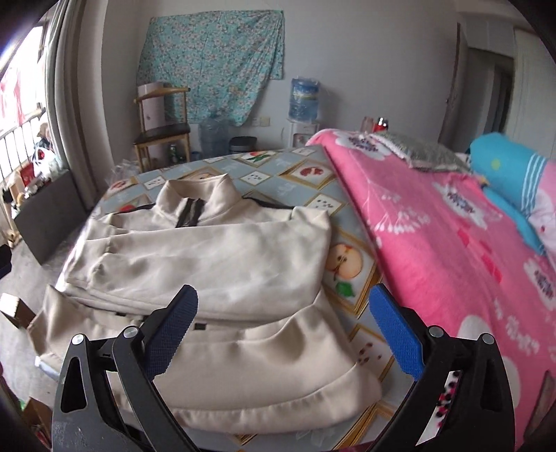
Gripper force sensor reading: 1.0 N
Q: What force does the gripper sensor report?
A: The gripper sensor reports a force of 1.0 N.
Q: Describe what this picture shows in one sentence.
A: A pale garment with dark marks lies spread out on a patterned surface next to bright pink fabric, with black gripper fingers in front and a chair and a large blue water bottle behind.
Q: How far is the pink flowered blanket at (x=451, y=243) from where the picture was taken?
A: Approximately 318 mm.
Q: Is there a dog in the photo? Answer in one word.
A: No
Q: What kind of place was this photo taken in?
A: It was taken indoors, in what looks like a lived-in room.
